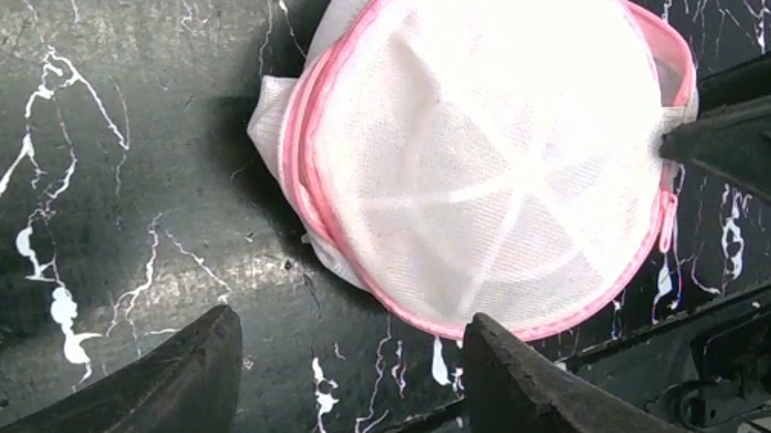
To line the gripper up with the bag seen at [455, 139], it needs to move 36 mm right.
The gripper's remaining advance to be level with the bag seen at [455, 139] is 96 mm.
